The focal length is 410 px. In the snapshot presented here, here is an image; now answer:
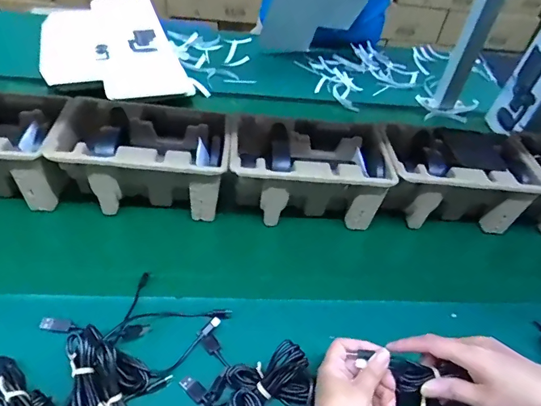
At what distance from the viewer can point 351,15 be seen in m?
1.04

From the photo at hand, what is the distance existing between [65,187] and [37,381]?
0.28m

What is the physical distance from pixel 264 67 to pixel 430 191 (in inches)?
24.07

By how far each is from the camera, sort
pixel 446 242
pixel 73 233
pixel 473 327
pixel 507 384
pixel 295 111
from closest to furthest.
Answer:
1. pixel 507 384
2. pixel 473 327
3. pixel 73 233
4. pixel 446 242
5. pixel 295 111

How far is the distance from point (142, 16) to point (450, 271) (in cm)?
91.0

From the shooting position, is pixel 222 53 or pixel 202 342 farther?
pixel 222 53

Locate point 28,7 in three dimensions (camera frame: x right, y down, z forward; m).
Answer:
(-1.078, -0.873, 1.846)

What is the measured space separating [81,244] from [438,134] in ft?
1.82

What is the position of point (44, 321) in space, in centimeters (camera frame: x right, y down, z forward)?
(-24.5, 12.9, 44.8)

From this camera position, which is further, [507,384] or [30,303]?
[30,303]

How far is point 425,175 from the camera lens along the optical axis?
1.850 ft

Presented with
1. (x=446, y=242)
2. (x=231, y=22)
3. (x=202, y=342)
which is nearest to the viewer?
(x=202, y=342)

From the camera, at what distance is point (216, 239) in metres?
0.62

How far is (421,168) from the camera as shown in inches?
22.49

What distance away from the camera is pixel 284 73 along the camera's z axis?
1025 millimetres

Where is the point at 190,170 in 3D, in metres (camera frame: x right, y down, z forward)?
(-0.103, -0.042, 0.534)

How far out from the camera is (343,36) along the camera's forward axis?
1.07 meters

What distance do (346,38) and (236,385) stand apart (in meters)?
0.94

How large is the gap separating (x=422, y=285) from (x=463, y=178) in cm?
23.0

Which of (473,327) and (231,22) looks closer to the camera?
(473,327)

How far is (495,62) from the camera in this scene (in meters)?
1.00

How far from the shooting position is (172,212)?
1.960 feet

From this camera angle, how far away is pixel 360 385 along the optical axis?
38.6 cm
